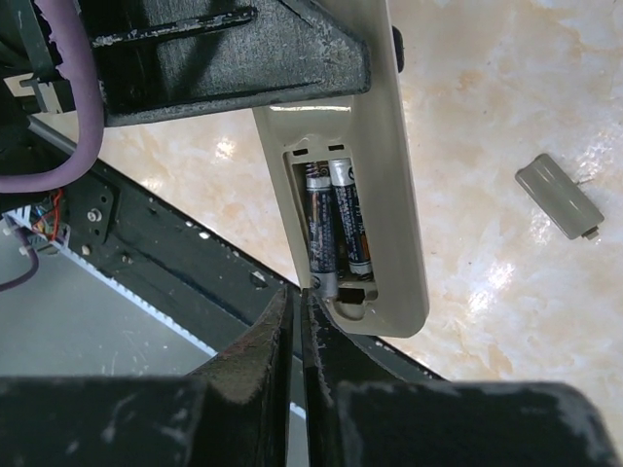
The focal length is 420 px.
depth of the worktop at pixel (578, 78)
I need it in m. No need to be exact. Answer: 0.25 meters or so.
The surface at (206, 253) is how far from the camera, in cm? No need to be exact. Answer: I'd say 40 centimeters.
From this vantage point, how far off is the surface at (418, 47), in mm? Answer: It's roughly 275 millimeters from the lens.
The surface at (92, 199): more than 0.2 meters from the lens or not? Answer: yes
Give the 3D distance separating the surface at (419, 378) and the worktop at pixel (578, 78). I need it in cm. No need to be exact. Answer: Just about 25 centimeters.
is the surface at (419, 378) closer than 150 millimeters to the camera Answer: no
